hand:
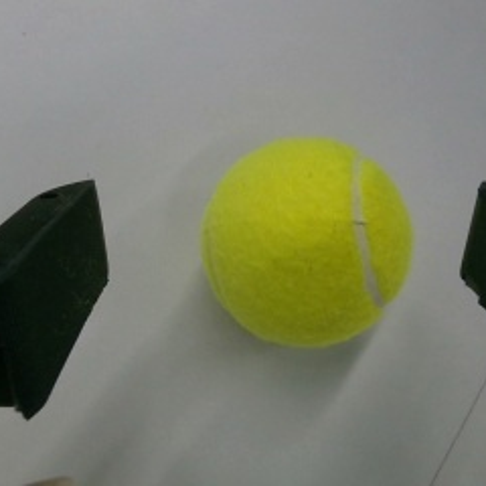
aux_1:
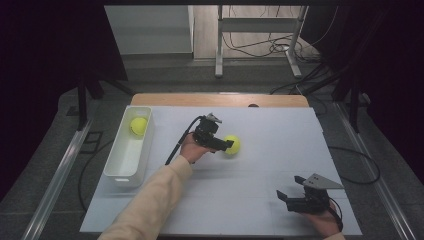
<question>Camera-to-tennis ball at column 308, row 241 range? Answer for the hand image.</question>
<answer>Roughly 11.2 cm</answer>
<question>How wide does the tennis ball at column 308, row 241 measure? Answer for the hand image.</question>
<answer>Roughly 6.2 cm</answer>
